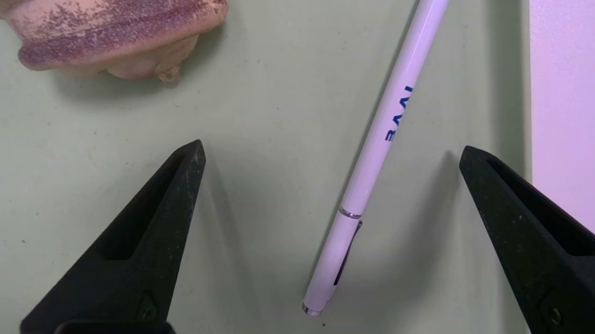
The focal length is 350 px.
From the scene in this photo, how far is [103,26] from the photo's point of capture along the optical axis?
84 millimetres

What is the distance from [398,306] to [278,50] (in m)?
0.12

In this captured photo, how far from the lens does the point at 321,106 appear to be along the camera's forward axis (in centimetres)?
12.5

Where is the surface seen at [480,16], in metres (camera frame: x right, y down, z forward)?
(0.064, -0.052, 0.117)

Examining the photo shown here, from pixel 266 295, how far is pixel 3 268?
0.350 ft

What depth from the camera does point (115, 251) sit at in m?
0.08

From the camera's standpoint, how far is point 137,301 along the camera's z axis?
0.07 meters

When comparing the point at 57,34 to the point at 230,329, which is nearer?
the point at 57,34

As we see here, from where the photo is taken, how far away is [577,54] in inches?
4.82

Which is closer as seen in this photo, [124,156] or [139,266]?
[139,266]

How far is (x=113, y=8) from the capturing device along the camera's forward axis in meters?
0.08

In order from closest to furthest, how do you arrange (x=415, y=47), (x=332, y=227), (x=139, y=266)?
(x=139, y=266) < (x=415, y=47) < (x=332, y=227)

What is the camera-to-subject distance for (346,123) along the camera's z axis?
5.01 inches

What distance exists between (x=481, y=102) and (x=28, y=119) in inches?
6.48

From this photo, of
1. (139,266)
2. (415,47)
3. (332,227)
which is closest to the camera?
(139,266)

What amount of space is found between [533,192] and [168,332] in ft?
0.31

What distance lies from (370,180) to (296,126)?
3.4 cm

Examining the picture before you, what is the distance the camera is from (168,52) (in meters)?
0.10

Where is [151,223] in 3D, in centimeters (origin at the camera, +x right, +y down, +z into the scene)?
(-3.5, 1.4, 8.4)

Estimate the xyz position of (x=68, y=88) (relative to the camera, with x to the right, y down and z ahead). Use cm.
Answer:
(-8.0, -2.8, 12.3)

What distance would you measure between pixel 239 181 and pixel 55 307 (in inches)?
2.96

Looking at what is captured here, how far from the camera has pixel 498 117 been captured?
0.414 ft

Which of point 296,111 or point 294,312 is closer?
point 296,111
